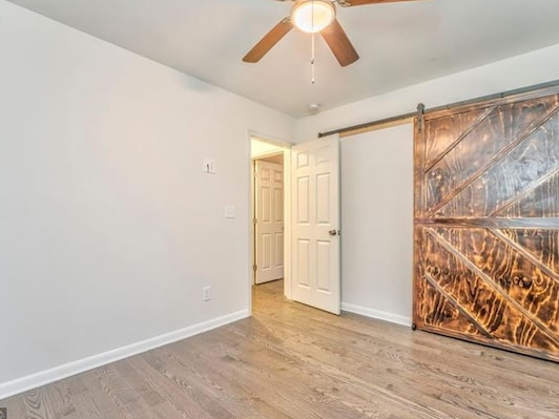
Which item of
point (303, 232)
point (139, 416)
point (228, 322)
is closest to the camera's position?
point (139, 416)

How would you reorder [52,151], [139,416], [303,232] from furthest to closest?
[303,232]
[52,151]
[139,416]

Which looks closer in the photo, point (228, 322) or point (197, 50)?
point (197, 50)

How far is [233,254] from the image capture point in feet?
10.5

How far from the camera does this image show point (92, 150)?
7.20 feet

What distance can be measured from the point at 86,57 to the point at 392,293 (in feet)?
11.1

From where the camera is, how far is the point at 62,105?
205cm

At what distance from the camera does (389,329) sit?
2925mm

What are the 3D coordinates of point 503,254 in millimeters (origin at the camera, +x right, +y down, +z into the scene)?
(1808, 362, 2440)

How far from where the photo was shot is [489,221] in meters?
2.51

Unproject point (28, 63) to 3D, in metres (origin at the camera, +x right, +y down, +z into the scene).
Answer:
(-1.62, -0.94, 1.91)

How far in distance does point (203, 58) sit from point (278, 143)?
1461 mm

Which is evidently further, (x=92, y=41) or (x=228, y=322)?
(x=228, y=322)

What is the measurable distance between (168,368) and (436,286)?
7.73ft

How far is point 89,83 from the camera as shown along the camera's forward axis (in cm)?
217

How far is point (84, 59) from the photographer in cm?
214

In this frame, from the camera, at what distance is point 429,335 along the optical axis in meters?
2.76

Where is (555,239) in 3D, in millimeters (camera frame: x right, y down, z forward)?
(2038, 224, 2239)

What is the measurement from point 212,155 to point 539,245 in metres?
2.84

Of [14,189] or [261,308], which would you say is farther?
[261,308]

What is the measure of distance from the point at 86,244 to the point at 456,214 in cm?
301

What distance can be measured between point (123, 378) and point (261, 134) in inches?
103

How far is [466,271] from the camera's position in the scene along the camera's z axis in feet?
8.59
